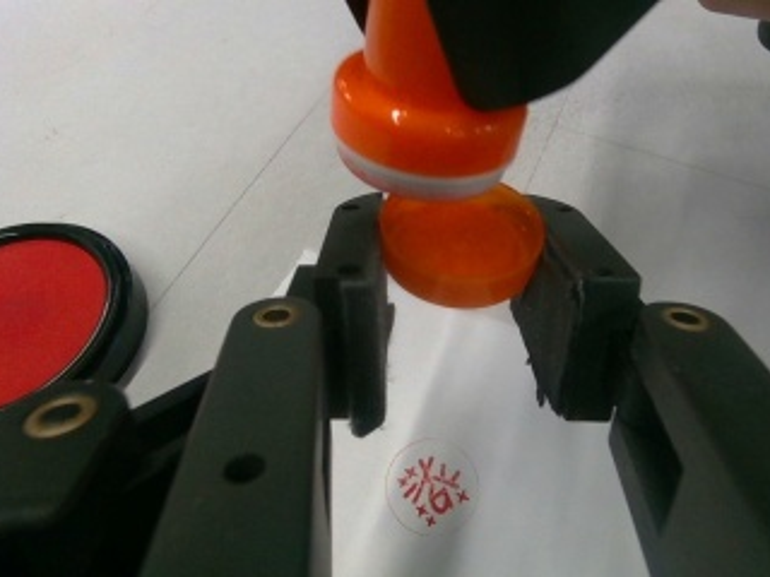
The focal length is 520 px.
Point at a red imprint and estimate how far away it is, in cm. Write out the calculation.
Location: (431, 484)
Edge pixels: (409, 531), (452, 445)
Apparent size = √((452 - 409)² + (531 - 445)²) = 96 px
Physical size ≈ 2.4 cm
Depth = focal length · physical size / apparent size = 520 · 2.4 / 96 = 13.0 cm
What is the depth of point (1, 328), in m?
0.14
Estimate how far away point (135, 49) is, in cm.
23.3
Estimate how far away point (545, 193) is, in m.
0.19
